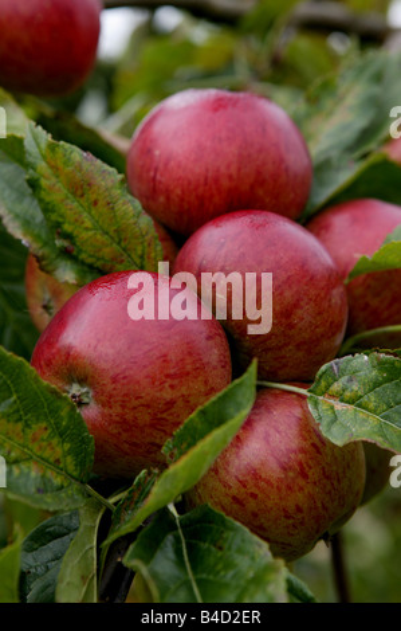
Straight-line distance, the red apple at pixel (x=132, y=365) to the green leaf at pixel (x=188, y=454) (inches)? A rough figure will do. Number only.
2
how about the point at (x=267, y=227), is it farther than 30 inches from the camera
No
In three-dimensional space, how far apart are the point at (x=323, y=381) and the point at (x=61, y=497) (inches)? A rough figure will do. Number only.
4
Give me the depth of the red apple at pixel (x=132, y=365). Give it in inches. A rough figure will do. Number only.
16
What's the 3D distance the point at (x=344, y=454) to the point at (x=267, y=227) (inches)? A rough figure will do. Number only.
4
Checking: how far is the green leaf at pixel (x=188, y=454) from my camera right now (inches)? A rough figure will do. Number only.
14
